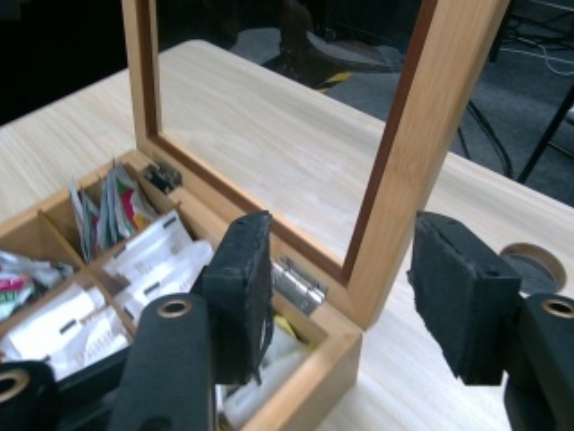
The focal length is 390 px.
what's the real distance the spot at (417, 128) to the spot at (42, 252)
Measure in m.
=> Approximately 0.274 meters.
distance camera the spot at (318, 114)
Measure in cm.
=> Approximately 18.7 centimeters.
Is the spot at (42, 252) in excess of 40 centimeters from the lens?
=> No.
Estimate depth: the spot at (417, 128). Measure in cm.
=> Approximately 14.1 centimeters.
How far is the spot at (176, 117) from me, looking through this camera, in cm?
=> Approximately 27.1 centimeters.
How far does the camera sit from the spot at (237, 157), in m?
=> Approximately 0.243 meters.
